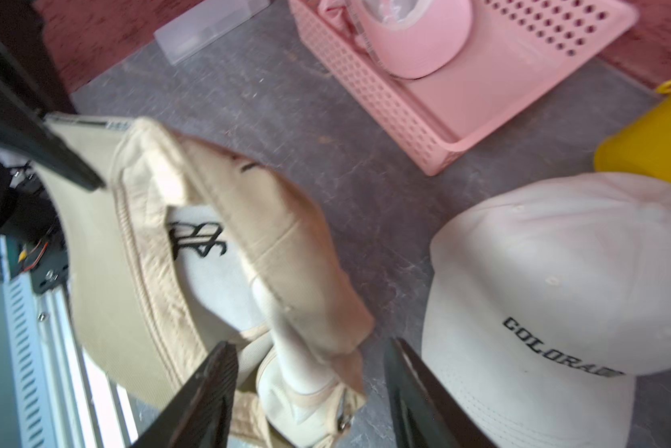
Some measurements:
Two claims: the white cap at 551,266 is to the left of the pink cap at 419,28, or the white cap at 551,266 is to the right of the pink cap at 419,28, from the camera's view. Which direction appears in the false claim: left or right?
Left

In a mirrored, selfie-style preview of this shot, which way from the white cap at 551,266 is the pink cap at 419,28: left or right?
Right

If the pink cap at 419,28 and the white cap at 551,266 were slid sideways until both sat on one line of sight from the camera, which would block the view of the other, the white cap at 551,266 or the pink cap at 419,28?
The white cap

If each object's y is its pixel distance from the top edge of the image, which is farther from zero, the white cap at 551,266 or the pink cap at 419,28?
The white cap

